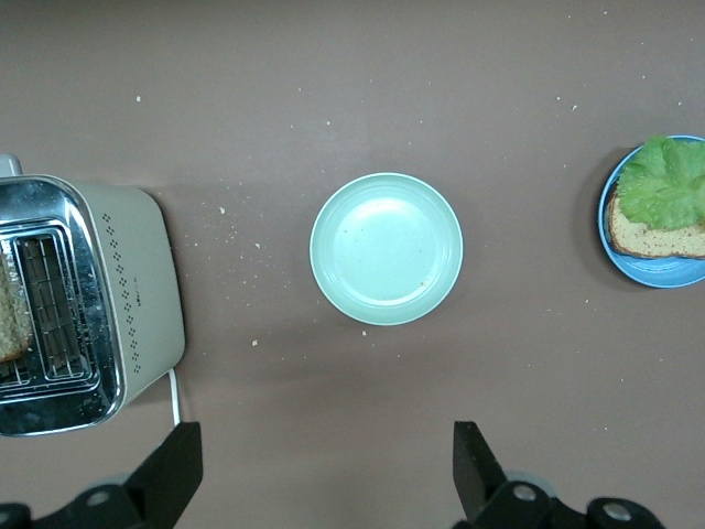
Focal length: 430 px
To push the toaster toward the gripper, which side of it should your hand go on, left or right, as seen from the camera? Left.
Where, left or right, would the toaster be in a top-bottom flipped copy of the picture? Left.
